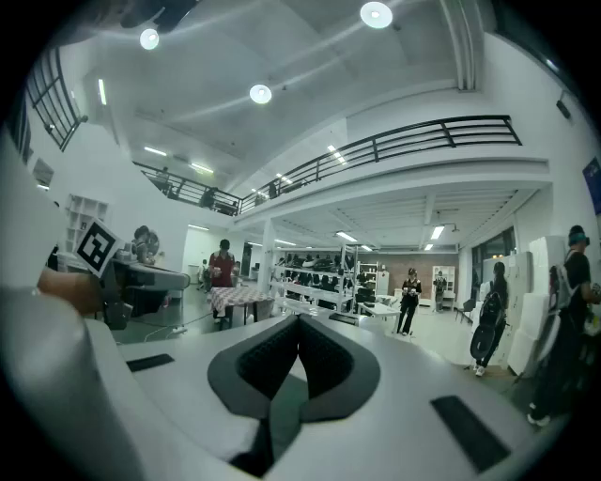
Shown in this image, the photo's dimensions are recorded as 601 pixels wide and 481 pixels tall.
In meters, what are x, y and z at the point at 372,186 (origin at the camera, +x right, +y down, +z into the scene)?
(1.112, -0.888, 1.961)

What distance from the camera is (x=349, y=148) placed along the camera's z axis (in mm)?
2560

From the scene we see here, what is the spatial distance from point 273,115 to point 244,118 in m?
1.001

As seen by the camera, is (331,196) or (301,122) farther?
(301,122)

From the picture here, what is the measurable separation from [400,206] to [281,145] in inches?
170.27

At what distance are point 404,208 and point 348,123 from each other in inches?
96.62

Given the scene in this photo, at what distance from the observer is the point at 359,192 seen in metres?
2.105

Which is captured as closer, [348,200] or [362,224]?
[348,200]

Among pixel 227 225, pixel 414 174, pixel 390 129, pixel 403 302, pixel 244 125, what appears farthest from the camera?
pixel 227 225

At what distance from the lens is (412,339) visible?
2.493m

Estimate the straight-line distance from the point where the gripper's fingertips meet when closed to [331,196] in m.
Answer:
2.580

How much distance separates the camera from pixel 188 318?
2.068 metres

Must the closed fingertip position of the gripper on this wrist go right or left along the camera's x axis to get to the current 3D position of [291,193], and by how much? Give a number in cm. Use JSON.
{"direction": "left", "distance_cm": 18.7}

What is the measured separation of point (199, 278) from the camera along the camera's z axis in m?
4.697

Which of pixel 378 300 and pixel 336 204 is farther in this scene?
pixel 378 300

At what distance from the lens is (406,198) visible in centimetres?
231.0

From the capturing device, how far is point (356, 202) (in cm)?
228.9

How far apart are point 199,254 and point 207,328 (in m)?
4.077

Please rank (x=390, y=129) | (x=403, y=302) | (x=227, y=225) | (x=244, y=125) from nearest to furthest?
(x=390, y=129)
(x=403, y=302)
(x=244, y=125)
(x=227, y=225)

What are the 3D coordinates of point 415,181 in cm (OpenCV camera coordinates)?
(157.4, -85.0, 152.8)

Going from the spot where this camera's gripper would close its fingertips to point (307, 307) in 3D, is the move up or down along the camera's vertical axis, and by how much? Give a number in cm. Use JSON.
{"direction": "down", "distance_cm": 132.0}

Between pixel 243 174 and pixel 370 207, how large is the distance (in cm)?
583.2

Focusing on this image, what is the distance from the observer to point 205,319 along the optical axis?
223.3 cm

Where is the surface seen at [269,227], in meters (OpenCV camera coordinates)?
(-0.796, -0.424, 3.664)

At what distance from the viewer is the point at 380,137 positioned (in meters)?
2.094

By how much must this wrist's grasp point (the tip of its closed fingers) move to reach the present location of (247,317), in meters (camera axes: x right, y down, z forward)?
(-0.950, 1.274, 2.214)

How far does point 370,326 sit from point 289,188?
363.5 cm
